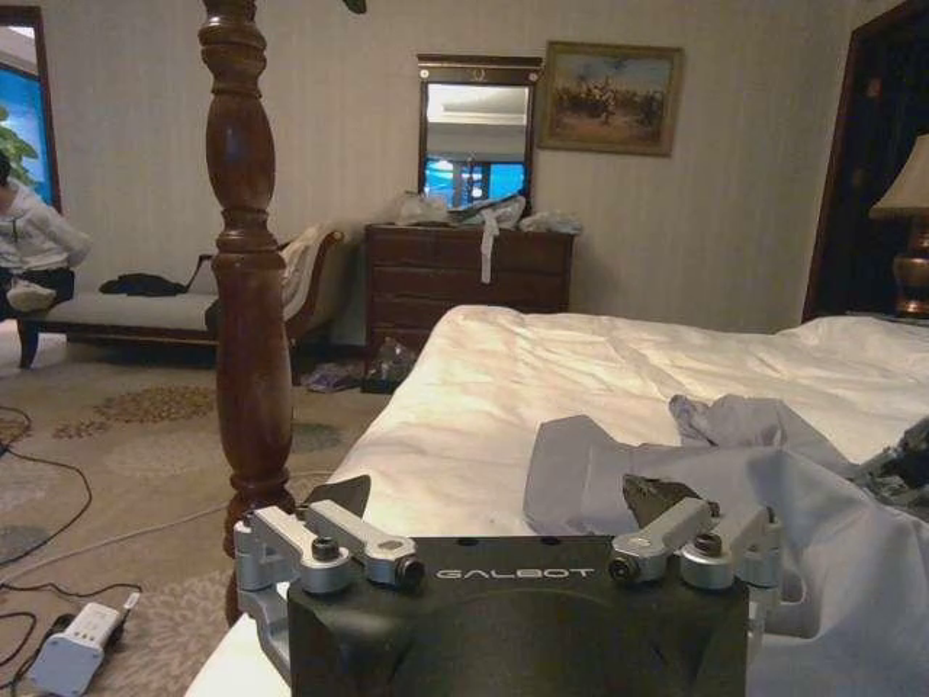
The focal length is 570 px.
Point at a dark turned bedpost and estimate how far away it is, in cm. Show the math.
Pixel: (248, 291)
Endpoints: (215, 277), (281, 274)
Size in pixels = √((281 − 215)² + (277 − 274)²) = 66 px
True size ≈ 7.9 cm
Depth = focal length × true size ÷ size in pixels = 570 × 7.9 ÷ 66 = 68.2 cm
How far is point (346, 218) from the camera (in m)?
3.703
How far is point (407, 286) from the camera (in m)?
3.278
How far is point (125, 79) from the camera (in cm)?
358.5
